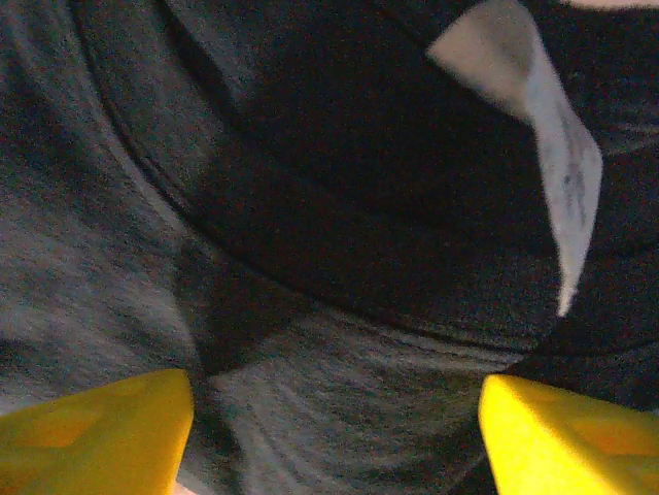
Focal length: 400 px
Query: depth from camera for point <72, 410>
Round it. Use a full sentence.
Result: Point <72, 410> lies at roughly 7 centimeters from the camera.
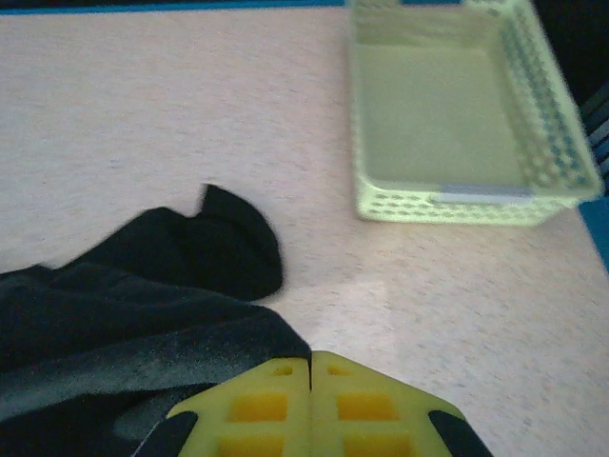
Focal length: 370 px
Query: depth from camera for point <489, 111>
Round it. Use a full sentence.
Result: Point <489, 111> lies at roughly 45 centimeters from the camera.
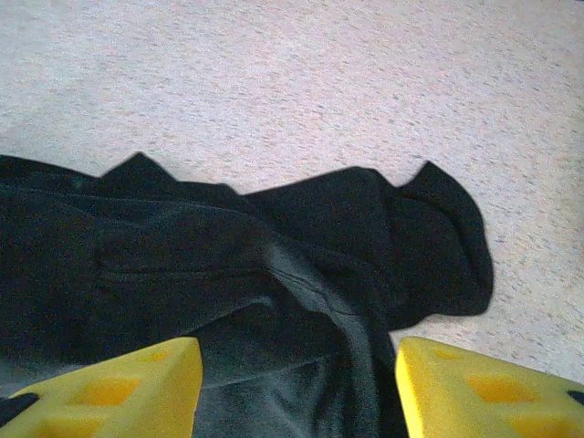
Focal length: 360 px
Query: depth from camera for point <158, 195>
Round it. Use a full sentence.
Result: Point <158, 195> lies at roughly 29 centimeters from the camera.
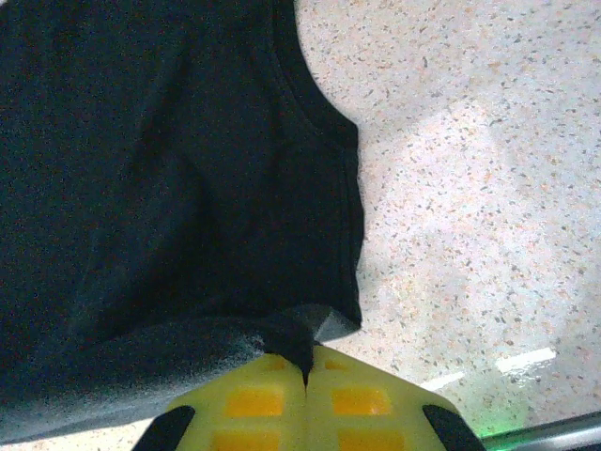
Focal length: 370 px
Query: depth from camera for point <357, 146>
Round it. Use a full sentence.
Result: Point <357, 146> lies at roughly 27 centimeters from the camera.
